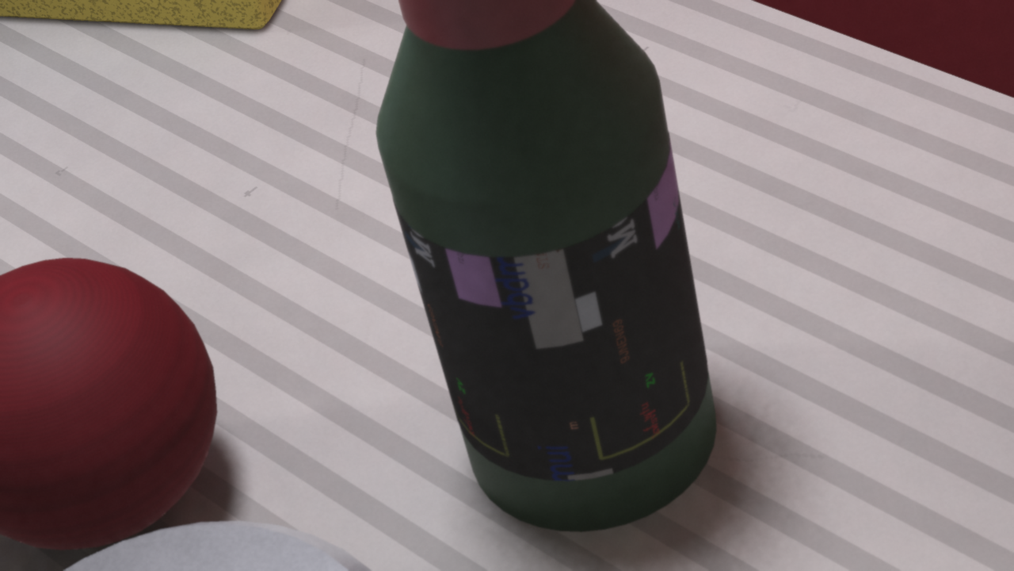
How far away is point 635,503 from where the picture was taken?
1.288ft

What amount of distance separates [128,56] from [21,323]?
0.170 metres

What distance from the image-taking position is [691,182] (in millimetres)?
463

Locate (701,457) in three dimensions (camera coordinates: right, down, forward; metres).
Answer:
(0.037, 0.033, 0.400)

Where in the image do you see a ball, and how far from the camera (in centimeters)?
(96,404), 38.0 centimeters

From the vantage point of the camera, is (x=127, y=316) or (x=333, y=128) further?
(x=333, y=128)

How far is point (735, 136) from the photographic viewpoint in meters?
0.472

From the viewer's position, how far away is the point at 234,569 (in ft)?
1.177

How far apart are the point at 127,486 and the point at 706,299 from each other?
0.127 meters

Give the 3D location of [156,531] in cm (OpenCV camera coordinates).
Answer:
(-6.2, 4.4, 36.8)

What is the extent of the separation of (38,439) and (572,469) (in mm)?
98

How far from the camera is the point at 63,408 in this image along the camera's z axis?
378 mm

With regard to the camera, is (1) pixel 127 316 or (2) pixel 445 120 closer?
(2) pixel 445 120

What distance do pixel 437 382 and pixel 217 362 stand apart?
0.051 m

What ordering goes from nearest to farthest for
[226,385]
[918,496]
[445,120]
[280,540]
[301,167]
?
1. [445,120]
2. [280,540]
3. [918,496]
4. [226,385]
5. [301,167]

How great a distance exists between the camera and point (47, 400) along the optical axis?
378 millimetres

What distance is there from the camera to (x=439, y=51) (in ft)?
1.101

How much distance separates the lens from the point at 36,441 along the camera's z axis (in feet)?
1.241
